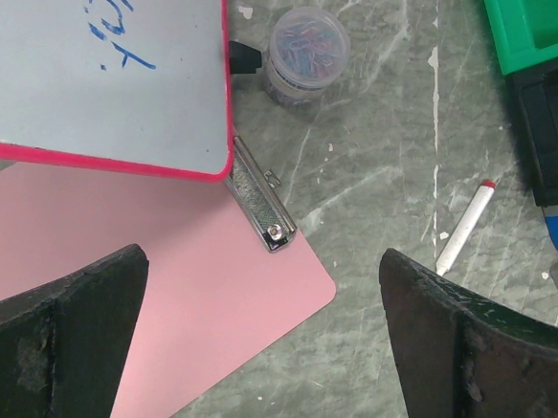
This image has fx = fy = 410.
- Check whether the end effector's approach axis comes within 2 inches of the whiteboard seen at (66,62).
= no
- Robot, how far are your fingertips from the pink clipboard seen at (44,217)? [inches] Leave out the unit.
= 8.8
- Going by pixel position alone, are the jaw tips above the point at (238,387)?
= yes
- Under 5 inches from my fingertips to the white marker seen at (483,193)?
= no
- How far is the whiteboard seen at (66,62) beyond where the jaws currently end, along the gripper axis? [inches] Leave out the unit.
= 3.4
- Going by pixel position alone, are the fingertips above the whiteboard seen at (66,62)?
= no
